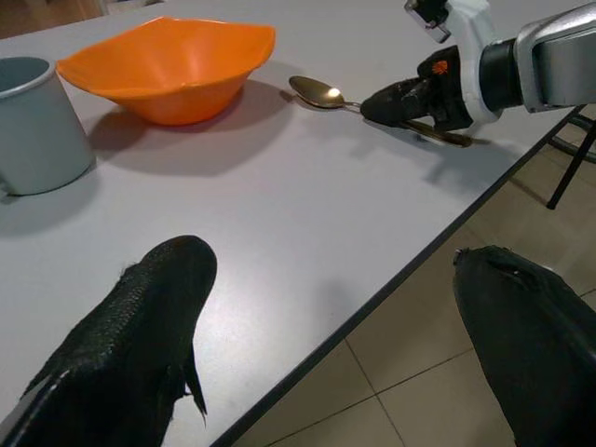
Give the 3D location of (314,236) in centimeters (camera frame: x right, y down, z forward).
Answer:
(1.0, 0.7, 25.5)

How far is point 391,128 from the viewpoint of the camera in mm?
338

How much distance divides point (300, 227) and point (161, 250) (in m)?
0.180

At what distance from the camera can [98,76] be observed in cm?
35.3

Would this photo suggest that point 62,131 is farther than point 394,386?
No

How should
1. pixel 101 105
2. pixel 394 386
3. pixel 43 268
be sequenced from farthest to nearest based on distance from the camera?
1. pixel 394 386
2. pixel 101 105
3. pixel 43 268

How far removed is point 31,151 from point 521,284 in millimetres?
318

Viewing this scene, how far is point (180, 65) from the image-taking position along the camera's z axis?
1.342ft

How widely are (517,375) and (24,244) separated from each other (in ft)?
0.979

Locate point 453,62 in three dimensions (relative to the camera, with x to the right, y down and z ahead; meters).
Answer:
(0.111, -0.117, 0.269)

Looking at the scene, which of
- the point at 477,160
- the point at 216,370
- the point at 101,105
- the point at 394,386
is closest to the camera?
the point at 216,370

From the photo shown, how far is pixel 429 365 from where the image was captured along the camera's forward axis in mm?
842

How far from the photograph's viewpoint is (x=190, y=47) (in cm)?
41.1

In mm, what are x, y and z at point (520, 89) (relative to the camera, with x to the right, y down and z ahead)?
(146, -90, 248)

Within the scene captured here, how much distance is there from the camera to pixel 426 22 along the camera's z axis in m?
0.256

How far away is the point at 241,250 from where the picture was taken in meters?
0.248

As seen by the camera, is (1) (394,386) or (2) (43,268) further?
(1) (394,386)

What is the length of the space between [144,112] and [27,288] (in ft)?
0.551

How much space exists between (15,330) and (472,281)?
0.787 ft

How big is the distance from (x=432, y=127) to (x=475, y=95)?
75 millimetres

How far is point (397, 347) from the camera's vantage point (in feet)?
2.849

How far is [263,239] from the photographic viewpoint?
254 millimetres
